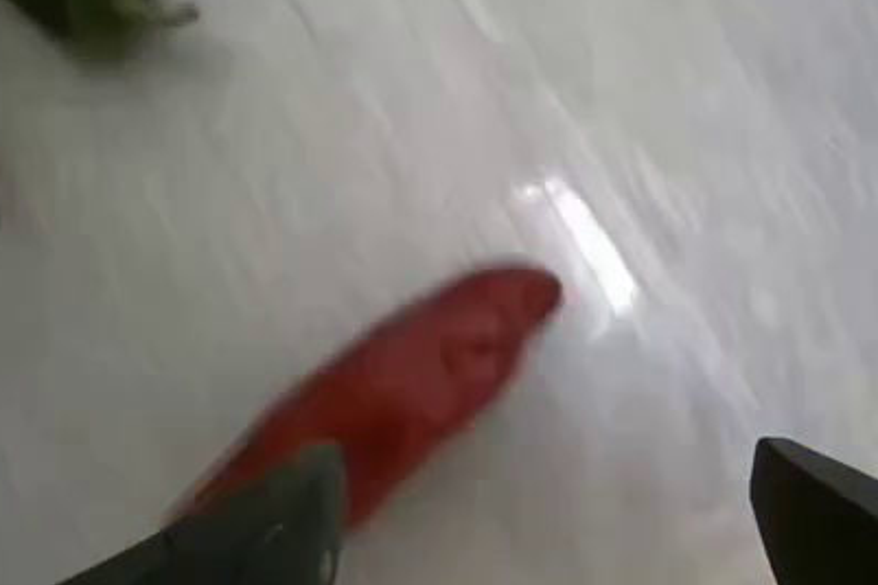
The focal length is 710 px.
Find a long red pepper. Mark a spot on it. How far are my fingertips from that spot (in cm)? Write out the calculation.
Where the fingertips would meet: pixel (539, 472), depth ≈ 10.9 cm
Long red pepper: pixel (399, 393), depth ≈ 18.4 cm
Ahead = object depth - fingertip depth = 18.4 - 10.9 = 7.5 cm
Right of the fingertips ≈ -2.9 cm
Down from the fingertips ≈ -0.8 cm
Total distance = √(ahead² + right² + down²) = √(7.5² + (-2.9)² + (-0.8)²) = 8.1 cm
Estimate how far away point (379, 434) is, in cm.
18.5
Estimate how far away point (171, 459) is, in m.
0.219
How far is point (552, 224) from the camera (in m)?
0.217
